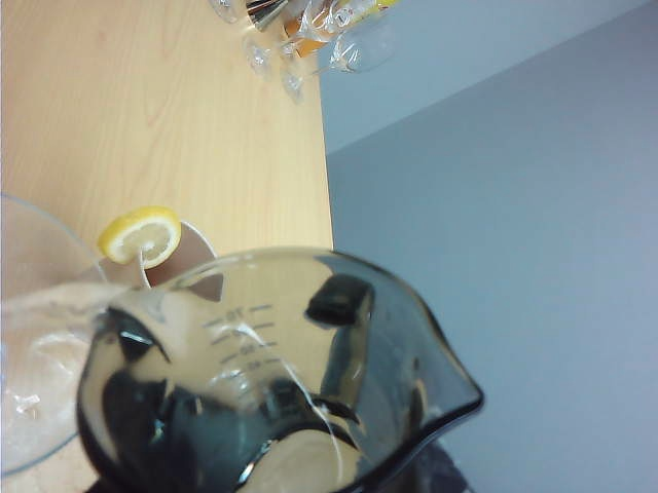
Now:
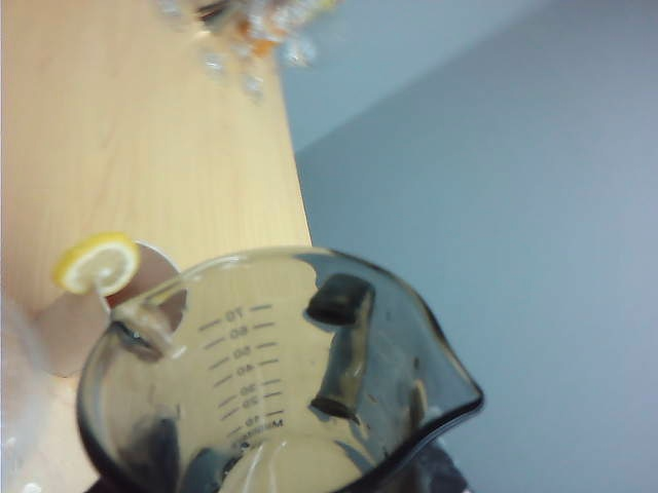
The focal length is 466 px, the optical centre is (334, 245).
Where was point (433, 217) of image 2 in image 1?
[452, 233]
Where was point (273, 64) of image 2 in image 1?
[314, 64]
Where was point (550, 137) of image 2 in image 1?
[580, 166]
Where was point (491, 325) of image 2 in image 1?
[500, 348]
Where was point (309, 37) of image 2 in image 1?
[353, 39]
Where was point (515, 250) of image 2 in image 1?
[532, 275]
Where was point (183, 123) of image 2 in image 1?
[224, 112]
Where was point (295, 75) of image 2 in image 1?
[330, 79]
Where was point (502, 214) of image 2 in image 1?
[522, 238]
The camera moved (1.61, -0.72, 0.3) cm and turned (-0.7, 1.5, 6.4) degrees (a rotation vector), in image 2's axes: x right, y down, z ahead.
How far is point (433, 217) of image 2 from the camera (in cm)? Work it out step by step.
In image 1: (452, 233)
Lens distortion: small
With the camera's turn undone = (452, 233) rotated by (0.7, -1.5, -6.4) degrees = (437, 215)
Shift in x = 437 − 433 = 4 px, too small to triangulate
Estimated depth ≈ 191.1 cm
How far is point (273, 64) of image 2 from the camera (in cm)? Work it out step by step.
In image 1: (314, 64)
Lens distortion: small
With the camera's turn undone = (314, 64) rotated by (0.7, -1.5, -6.4) degrees = (281, 61)
Shift in x = 281 − 273 = 8 px, too small to triangulate
Estimated depth ≈ 101.6 cm
